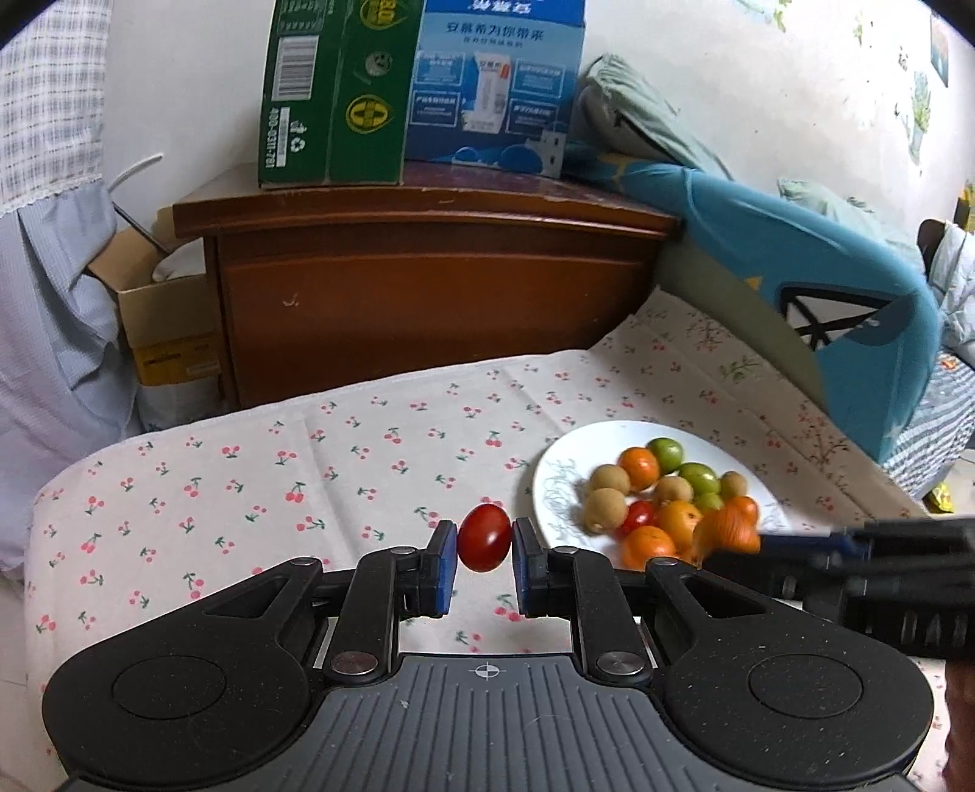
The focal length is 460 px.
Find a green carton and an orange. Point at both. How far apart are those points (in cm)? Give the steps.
Green carton: pixel (340, 59), depth: about 24.2 cm
Orange: pixel (641, 466), depth: about 30.8 cm
Gap in the image plane: about 36.7 cm
Depth gap = 30.8 - 24.2 = 6.6 cm
Total distance = sqrt(gap in the image plane^2 + depth gap^2) = sqrt(36.7^2 + 6.6^2) = 37.3 cm
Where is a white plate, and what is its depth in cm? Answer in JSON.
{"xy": [567, 466], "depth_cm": 32.5}
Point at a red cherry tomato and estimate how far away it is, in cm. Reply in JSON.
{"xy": [485, 529], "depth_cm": 14.5}
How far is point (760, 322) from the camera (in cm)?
37.1
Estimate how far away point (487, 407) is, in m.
0.386
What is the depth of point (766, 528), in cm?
29.4
